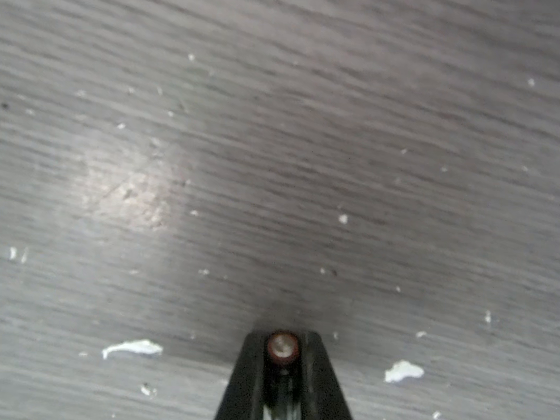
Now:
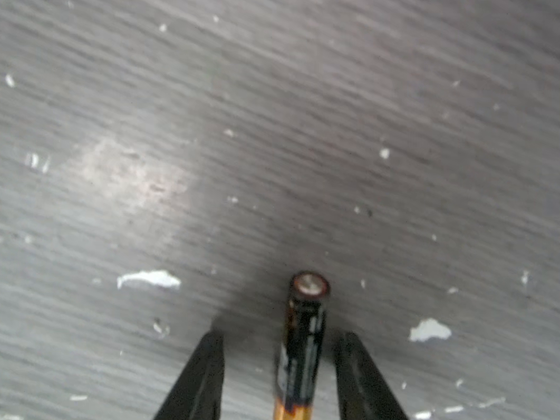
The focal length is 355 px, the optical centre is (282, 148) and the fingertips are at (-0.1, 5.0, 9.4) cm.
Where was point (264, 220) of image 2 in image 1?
[235, 288]
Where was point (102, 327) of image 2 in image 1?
[92, 394]
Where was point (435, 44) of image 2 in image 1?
[381, 119]
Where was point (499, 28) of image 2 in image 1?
[439, 100]
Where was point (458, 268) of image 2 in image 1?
[424, 314]
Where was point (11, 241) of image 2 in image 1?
out of view
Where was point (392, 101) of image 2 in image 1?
[345, 172]
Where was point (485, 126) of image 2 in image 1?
[436, 187]
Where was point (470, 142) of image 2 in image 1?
[423, 202]
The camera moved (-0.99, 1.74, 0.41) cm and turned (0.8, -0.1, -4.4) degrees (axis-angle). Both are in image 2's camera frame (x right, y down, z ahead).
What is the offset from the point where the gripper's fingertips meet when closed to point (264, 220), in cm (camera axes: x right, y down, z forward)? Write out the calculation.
Match in image 1: (235, 288)
Lens distortion: small
With the camera's turn undone = (235, 288) rotated by (-0.8, 0.1, 4.4) degrees = (225, 290)
Disparity in y = 290 - 220 = 70 px
Pixels from centre = 290 - 148 = 142 px
Depth = (focal length × move down - pixels from centre × move ahead) / disparity = (355 × 1.74 - 142 × 0.41) / 70 = (617.7 - 58.22) / 70 = 559.48 / 70 = 8.0 cm
Right of the camera = (x - centre x) × depth / focal length = (264 - 282) × 8.0 / 355 = -0.4 cm
Down from the camera = (y - centre y) × depth / focal length = (220 - 148) × 8.0 / 355 = 1.6 cm
From the fingertips = (right, down, depth) - fingertips = (-0.4, 1.6, 8.0) - (-0.1, 5.0, 9.4) = (-0.3, -3.4, -1.4) cm
Between the fingers? no
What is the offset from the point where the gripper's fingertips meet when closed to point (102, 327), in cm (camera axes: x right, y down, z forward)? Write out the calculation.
Match in image 1: (92, 394)
Lens distortion: small
With the camera's turn undone = (92, 394) rotated by (-0.8, 0.1, 4.4) degrees = (72, 386)
Disparity in y = 386 - 327 = 59 px
Pixels from centre = 386 - 148 = 238 px
Depth = (focal length × move down - pixels from centre × move ahead) / disparity = (355 × 1.74 - 238 × 0.41) / 59 = (617.7 - 97.58) / 59 = 520.12 / 59 = 8.8 cm
Right of the camera ≈ -4.5 cm
Down from the camera ≈ 4.2 cm
From the fingertips = (right, down, depth) - fingertips = (-4.5, 4.2, 8.8) - (-0.1, 5.0, 9.4) = (-4.4, -0.8, -0.6) cm
Between the fingers? maybe
